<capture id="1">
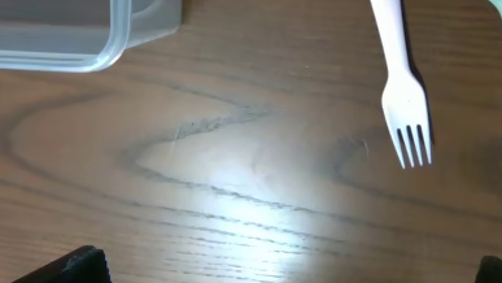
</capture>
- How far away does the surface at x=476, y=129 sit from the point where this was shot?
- 24.4 centimeters, roughly.
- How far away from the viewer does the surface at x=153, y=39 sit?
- Close to 26.6 centimeters.
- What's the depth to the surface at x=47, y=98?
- The camera is 29.7 centimeters from the surface at x=47, y=98.
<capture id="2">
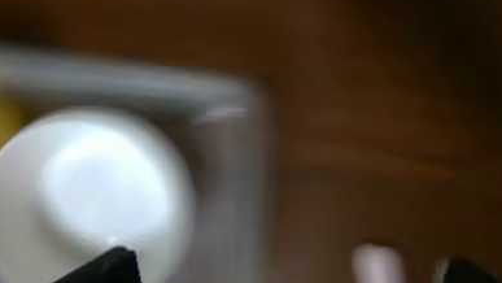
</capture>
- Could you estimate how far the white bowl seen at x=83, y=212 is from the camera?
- Roughly 30.1 centimeters.
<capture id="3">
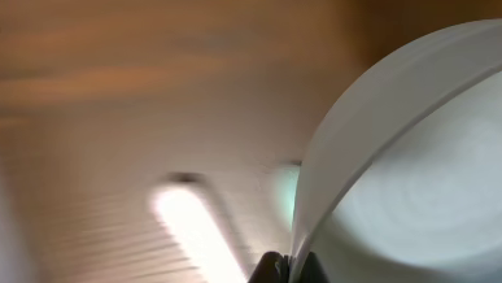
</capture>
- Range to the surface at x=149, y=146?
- 24.6 centimeters, roughly.
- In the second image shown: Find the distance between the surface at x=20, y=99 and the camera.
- Looks like 30.6 centimeters.
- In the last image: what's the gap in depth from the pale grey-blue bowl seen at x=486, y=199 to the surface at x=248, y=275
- The surface at x=248, y=275 is 13.5 centimeters farther back.
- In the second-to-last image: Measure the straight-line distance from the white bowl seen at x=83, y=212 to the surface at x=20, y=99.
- 9.1 centimeters
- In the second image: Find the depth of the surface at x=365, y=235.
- I'd estimate 30.5 centimeters.
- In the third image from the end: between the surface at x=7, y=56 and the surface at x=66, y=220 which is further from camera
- The surface at x=66, y=220 sits farther back.
